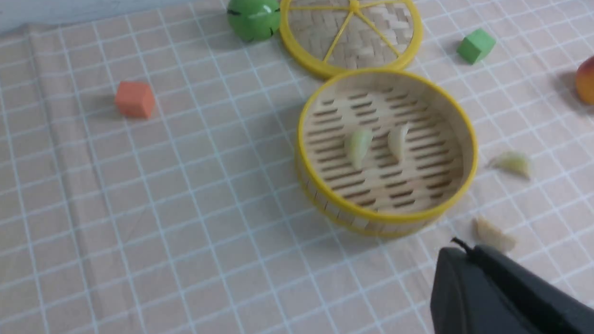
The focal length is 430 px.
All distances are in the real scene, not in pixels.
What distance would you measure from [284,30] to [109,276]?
408 mm

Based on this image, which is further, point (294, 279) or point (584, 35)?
point (584, 35)

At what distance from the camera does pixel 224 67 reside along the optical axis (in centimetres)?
63.5

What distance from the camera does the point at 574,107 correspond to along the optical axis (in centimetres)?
66.2

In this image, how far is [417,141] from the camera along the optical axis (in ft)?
1.825

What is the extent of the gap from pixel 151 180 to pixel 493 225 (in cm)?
44.1

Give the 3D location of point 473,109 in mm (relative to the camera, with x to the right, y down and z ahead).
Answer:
(262, -85, 645)

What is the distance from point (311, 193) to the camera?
528 millimetres

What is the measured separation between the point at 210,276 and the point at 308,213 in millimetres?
141

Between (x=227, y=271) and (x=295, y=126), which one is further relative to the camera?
(x=295, y=126)

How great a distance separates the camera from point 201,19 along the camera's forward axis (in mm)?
673

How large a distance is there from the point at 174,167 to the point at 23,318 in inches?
9.07

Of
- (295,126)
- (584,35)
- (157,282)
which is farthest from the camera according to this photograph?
(584,35)

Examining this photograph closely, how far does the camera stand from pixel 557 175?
604 millimetres

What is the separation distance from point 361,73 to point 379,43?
10.8 centimetres

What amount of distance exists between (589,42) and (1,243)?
0.920 metres

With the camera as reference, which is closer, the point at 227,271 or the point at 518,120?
the point at 227,271

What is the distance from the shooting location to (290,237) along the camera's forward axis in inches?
20.71

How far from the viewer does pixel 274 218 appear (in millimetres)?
535

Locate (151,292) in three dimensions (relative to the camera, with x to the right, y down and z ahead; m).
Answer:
(-0.162, 0.140, 0.484)

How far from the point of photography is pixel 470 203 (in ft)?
1.873

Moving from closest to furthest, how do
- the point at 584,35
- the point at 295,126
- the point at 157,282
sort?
1. the point at 157,282
2. the point at 295,126
3. the point at 584,35

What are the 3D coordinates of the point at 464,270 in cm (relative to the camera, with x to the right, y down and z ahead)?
(3.9, 2.4, 10.1)
